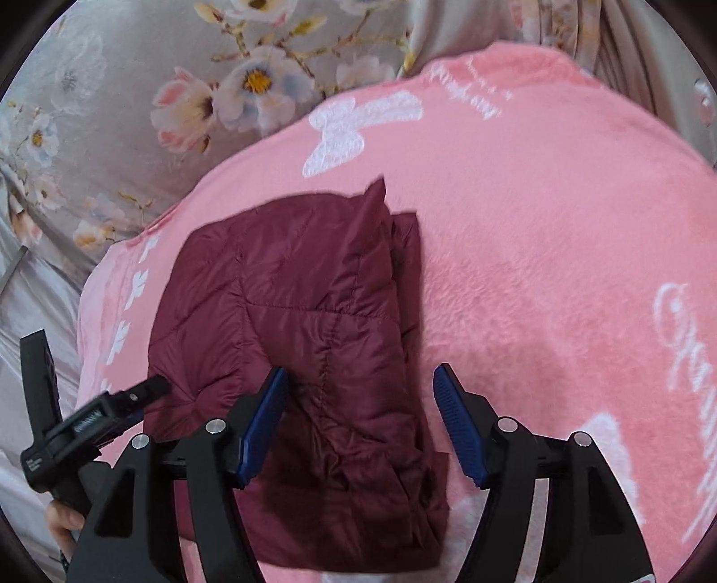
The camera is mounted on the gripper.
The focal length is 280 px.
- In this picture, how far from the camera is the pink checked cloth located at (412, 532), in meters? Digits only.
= Not visible.
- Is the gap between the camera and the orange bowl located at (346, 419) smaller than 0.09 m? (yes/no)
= Orange bowl not visible.
- I'd like to know which is nearer the camera: the surface at (185, 93) or the surface at (437, 424).
= surface at (437, 424)
